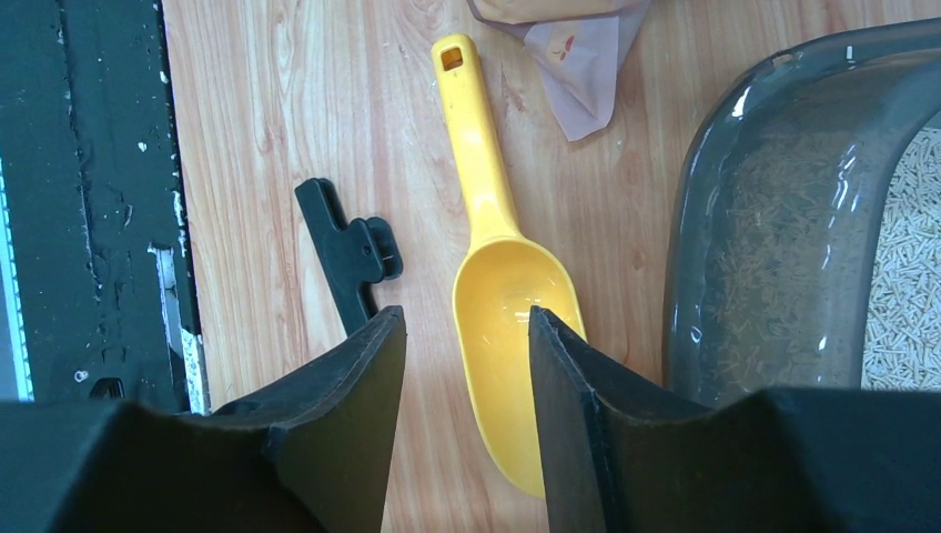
**The yellow scoop at x=511, y=278 vs. the litter box at x=811, y=127 — which is nearer the gripper?
A: the yellow scoop B: the litter box**
A

